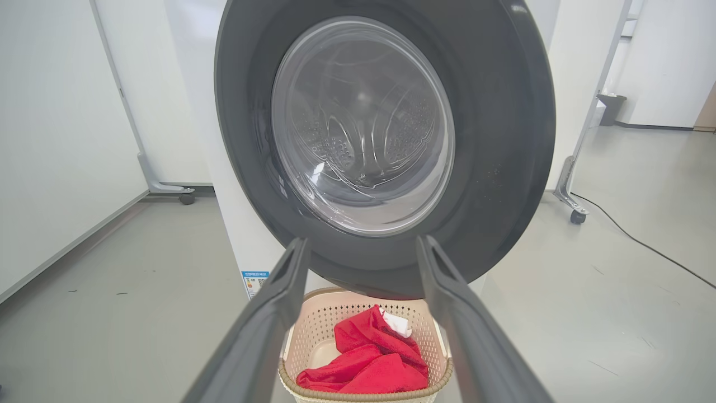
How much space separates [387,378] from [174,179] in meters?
1.084

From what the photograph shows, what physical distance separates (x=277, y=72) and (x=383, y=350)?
0.538 meters

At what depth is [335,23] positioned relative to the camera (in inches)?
17.00

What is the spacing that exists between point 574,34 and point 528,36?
1.081m

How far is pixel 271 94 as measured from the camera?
47.5 centimetres

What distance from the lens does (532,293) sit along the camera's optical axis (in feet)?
2.719

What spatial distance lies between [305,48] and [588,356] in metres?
0.930

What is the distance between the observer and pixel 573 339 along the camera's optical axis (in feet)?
2.267

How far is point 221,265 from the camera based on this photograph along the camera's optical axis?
2.577 feet

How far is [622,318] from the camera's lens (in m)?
0.772

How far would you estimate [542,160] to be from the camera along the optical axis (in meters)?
0.274

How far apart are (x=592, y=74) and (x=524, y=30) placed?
1.142 metres

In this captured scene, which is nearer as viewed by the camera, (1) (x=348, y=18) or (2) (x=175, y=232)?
(1) (x=348, y=18)

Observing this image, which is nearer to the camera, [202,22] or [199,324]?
[202,22]

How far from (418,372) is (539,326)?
45.1 cm

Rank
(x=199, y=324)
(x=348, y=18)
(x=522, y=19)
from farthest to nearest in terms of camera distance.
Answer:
(x=199, y=324) > (x=348, y=18) > (x=522, y=19)

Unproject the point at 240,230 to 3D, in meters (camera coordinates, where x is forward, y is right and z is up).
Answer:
(0.624, -0.274, -0.037)

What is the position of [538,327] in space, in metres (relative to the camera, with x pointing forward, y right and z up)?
(0.712, 0.474, -0.301)

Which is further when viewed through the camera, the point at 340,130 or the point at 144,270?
the point at 144,270

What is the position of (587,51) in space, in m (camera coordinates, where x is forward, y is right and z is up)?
(0.985, 0.857, 0.616)

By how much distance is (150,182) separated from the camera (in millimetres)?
1053

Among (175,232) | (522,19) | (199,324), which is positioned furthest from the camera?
(175,232)

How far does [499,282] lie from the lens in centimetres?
85.2
